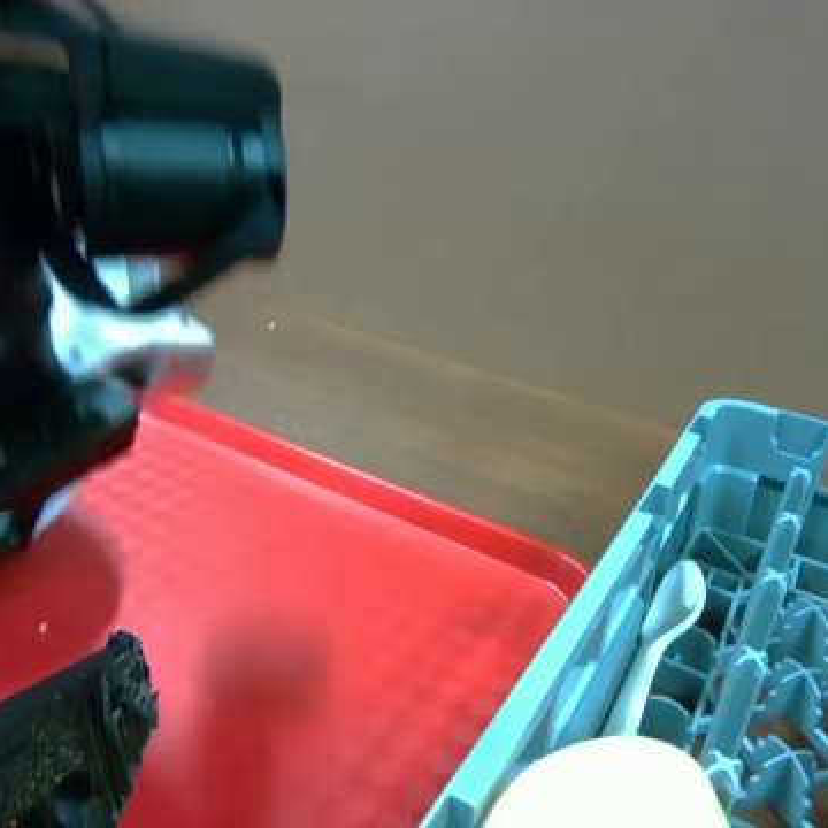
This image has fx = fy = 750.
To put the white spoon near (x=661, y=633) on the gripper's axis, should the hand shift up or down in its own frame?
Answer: Shift down.
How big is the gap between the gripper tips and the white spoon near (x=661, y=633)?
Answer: Around 0.266 m to the white spoon near (x=661, y=633).
